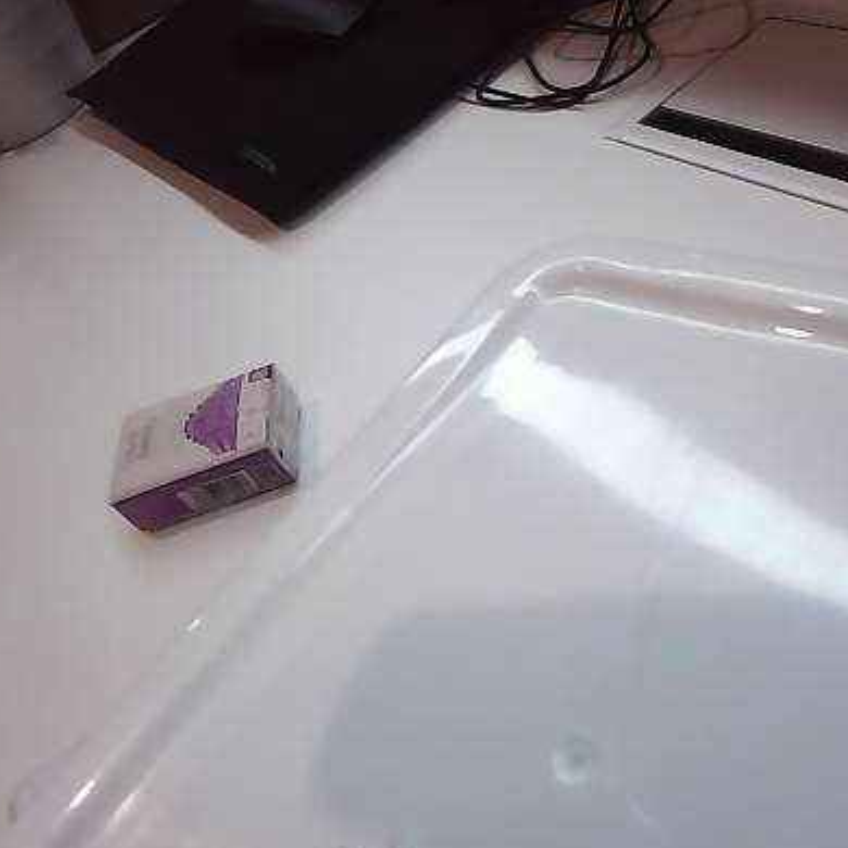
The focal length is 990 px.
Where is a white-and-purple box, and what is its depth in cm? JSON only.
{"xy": [214, 449], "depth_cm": 40.1}
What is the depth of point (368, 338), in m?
0.458
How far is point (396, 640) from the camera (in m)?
0.342
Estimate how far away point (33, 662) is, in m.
0.403
